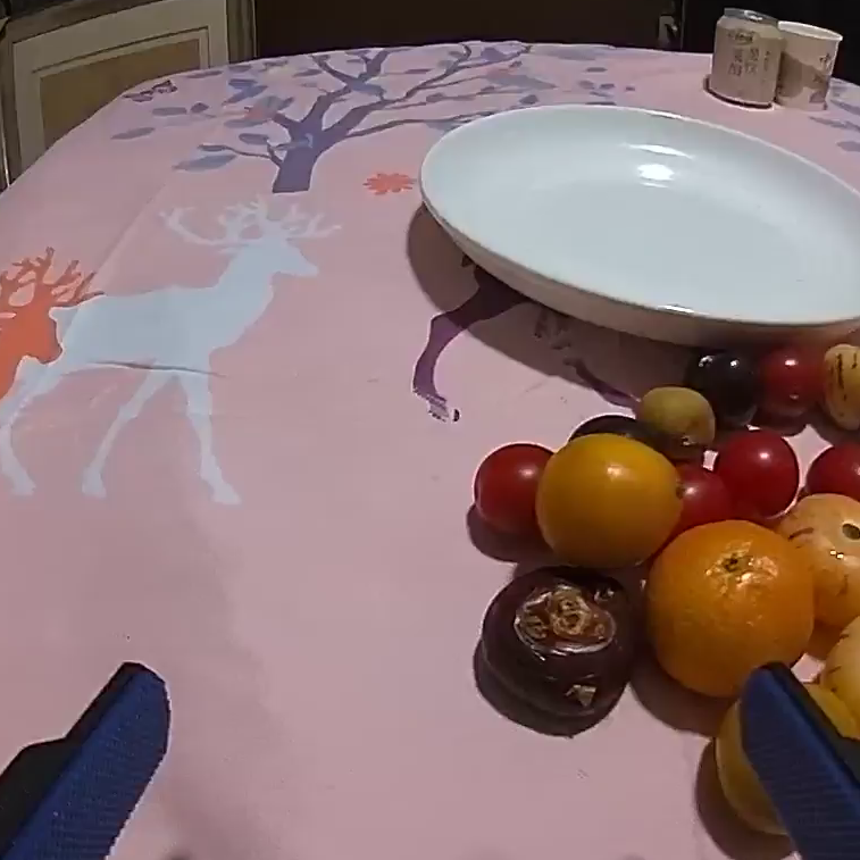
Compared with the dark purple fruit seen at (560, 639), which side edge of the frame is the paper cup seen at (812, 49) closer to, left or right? Right.
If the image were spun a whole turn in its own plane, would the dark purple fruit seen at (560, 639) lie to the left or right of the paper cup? Left.
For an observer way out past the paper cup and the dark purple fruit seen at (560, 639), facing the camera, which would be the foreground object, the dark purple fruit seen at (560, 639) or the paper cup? The paper cup.
